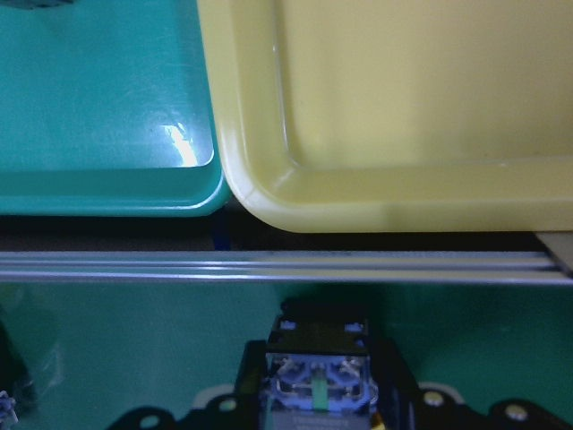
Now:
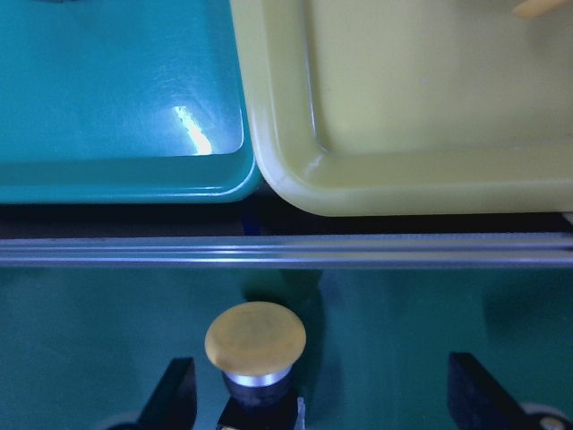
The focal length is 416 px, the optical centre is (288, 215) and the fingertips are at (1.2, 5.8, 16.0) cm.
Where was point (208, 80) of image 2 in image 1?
[179, 90]
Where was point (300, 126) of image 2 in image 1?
[271, 139]
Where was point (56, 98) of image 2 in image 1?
[24, 107]
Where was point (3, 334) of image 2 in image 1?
out of view
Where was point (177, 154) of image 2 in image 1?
[147, 166]
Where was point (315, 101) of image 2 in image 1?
[287, 114]
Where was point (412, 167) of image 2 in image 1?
[384, 184]
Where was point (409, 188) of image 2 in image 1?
[379, 204]
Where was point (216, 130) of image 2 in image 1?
[186, 142]
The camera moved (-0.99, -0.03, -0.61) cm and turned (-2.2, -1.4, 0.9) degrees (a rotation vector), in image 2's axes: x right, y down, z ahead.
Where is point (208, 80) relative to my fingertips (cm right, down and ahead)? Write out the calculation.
Match in image 1: (179, 90)
Lens distortion: small
Corrected for the turn = (179, 90) rotated by (2.2, 1.4, -0.9) degrees = (186, 75)
Disparity in x = 186 - 208 = -22 px
Pixels from centre = 186 - 288 = -102 px
Depth = (focal length * move right - pixels from centre * move ahead) / disparity = (416 * (-0.99) - (-102) * (-0.61)) / (-22) = (-411.84 - 62.22) / (-22) = -474.06 / (-22) = 21.5 cm
Right of the camera = (x - centre x) * depth / focal length = (208 - 288) * 21.5 / 416 = -4.1 cm
Down from the camera = (y - centre y) * depth / focal length = (80 - 215) * 21.5 / 416 = -7.0 cm
Offset = (right, down, depth) - fingertips = (-4.1, -7.0, 21.5) - (1.2, 5.8, 16.0) = (-5.3, -12.8, 5.5) cm
Would closing now pinch that exact spot? no
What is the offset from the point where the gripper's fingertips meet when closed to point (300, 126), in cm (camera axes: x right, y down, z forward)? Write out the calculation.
Match in image 1: (271, 139)
Lens distortion: small
Corrected for the turn = (271, 139) rotated by (2.2, 1.4, -0.9) degrees = (280, 123)
Disparity in x = 280 - 300 = -20 px
Pixels from centre = 280 - 288 = -8 px
Depth = (focal length * move right - pixels from centre * move ahead) / disparity = (416 * (-0.99) - (-8) * (-0.61)) / (-20) = (-411.84 - 4.88) / (-20) = -416.72 / (-20) = 20.8 cm
Right of the camera = (x - centre x) * depth / focal length = (300 - 288) * 20.8 / 416 = 0.6 cm
Down from the camera = (y - centre y) * depth / focal length = (126 - 215) * 20.8 / 416 = -4.5 cm
Offset = (right, down, depth) - fingertips = (0.6, -4.5, 20.8) - (1.2, 5.8, 16.0) = (-0.6, -10.3, 4.8) cm
Would closing now pinch that exact spot? no
